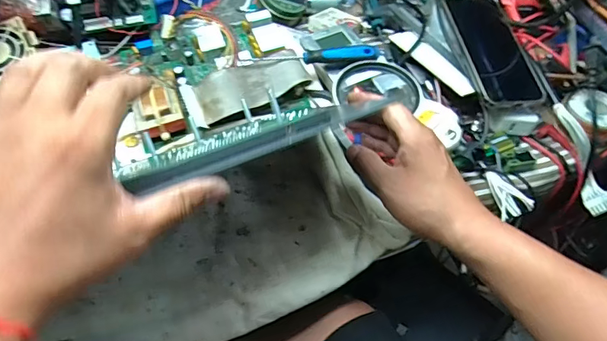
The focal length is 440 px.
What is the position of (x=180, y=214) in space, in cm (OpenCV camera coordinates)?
(-6.9, 2.5, 25.0)

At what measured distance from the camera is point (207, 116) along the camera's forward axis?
45.9 centimetres

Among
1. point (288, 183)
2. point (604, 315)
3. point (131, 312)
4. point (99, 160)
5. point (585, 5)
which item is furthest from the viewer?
point (585, 5)

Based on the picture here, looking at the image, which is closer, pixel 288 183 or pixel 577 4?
pixel 288 183

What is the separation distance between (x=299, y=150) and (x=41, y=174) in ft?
0.928

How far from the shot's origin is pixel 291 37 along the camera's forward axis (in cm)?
54.7

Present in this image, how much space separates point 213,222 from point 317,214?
0.323 feet

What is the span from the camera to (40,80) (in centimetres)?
22.8

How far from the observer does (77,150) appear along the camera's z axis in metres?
0.209

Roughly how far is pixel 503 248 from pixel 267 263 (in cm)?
19.6

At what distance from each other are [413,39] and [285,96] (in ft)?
0.610

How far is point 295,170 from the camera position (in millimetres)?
454

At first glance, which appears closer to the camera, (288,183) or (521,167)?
(288,183)

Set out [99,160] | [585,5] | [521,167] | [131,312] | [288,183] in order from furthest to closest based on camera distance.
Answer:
[585,5], [521,167], [288,183], [131,312], [99,160]

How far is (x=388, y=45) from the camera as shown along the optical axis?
1.872 feet

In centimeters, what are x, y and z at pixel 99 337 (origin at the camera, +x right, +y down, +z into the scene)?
(-16.4, 13.5, 35.7)

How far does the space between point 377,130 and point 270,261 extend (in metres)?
0.158

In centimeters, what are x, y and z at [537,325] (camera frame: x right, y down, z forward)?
(16.5, 10.9, 31.3)

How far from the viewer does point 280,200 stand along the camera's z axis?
0.437m

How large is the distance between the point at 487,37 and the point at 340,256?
430 millimetres

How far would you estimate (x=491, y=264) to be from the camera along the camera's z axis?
327 mm

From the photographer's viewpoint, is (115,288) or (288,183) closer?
(115,288)

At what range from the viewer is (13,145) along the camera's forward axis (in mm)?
207
